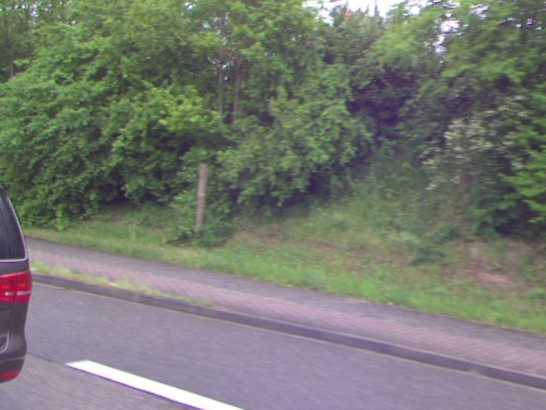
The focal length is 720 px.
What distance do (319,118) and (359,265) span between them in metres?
3.84

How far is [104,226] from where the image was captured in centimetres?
1828

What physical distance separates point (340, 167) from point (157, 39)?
511 centimetres

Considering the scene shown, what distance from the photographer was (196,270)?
571 inches

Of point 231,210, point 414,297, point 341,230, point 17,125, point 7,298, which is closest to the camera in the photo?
point 7,298

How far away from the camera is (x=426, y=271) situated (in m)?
13.6

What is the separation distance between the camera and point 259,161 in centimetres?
1613

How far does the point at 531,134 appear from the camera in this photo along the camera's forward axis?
12.3 meters

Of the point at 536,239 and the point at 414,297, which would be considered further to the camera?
the point at 536,239

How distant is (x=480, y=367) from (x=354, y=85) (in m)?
10.8

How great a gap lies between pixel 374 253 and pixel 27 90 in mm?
9212

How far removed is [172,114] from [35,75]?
4.76m

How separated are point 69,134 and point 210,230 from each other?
528 cm

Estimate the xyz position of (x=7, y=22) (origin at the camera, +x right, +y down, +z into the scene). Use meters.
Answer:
(-8.73, -5.83, 25.30)

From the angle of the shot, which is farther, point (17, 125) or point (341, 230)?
point (17, 125)

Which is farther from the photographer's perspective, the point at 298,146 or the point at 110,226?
the point at 110,226

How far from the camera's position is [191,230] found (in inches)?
633

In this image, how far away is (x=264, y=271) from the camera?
1403cm

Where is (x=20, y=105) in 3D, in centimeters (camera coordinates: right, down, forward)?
(-619, -235, 1869)

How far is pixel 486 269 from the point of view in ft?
43.3

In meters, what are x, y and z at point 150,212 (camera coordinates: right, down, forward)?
(-2.99, 0.19, 18.41)

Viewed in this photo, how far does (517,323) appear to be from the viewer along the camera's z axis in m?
10.9

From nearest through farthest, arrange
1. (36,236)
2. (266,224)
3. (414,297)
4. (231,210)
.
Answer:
(36,236)
(414,297)
(266,224)
(231,210)
